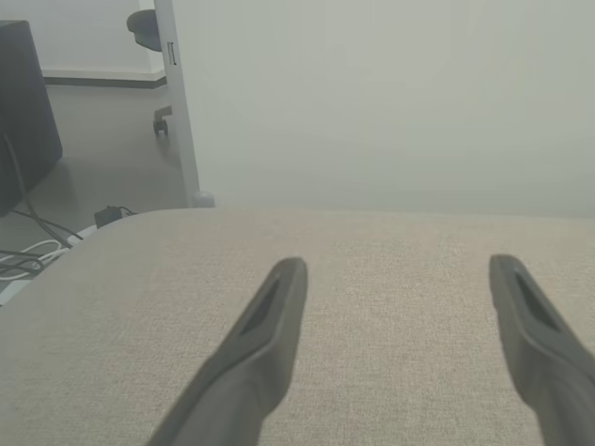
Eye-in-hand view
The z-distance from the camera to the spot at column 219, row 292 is 42.2 centimetres.
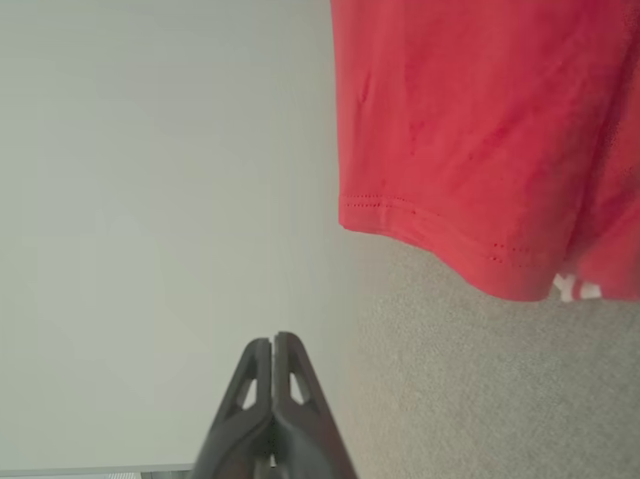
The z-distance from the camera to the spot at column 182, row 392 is 92.2 centimetres.
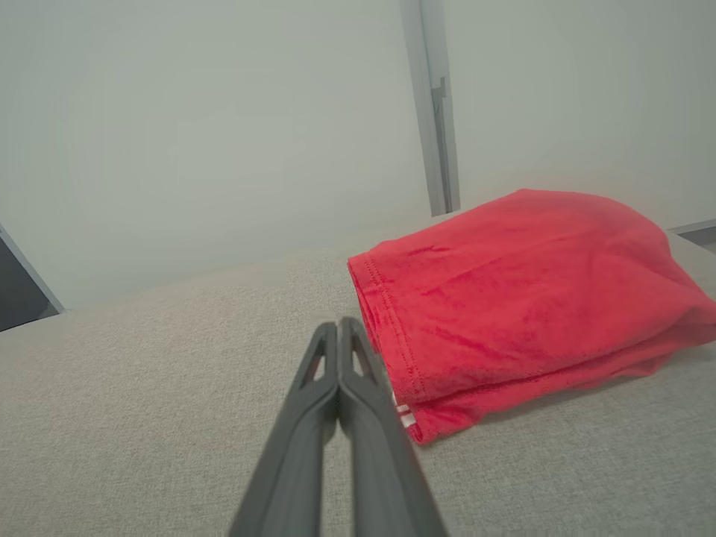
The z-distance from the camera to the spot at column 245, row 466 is 22.4 centimetres.
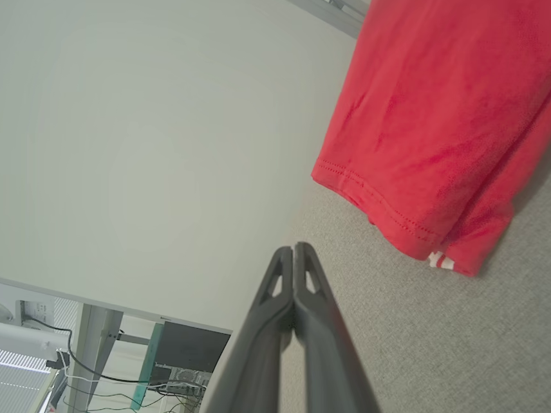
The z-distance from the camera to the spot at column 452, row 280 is 17.4 centimetres.
